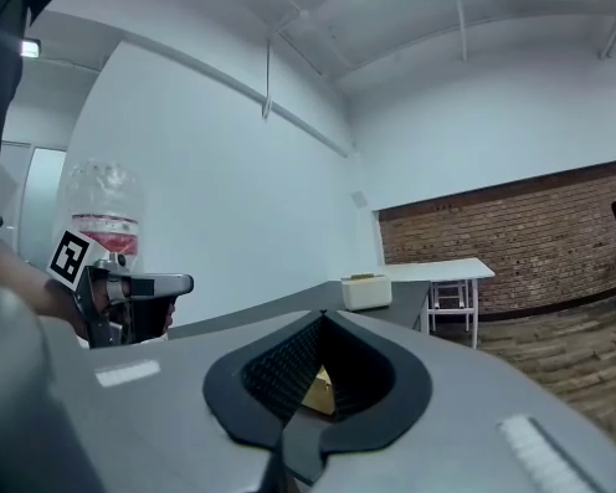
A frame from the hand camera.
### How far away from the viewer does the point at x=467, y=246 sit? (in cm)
153 centimetres

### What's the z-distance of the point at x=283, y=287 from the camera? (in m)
1.17 metres

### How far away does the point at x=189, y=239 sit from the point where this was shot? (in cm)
77 centimetres

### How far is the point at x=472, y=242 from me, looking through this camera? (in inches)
59 inches

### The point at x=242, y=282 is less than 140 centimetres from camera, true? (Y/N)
Y

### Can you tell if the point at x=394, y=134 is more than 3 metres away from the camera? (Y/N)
N

